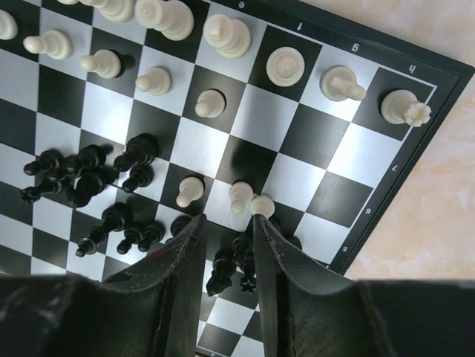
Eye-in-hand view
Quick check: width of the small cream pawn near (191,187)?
0.6 inches

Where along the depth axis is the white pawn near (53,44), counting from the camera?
6.4 inches

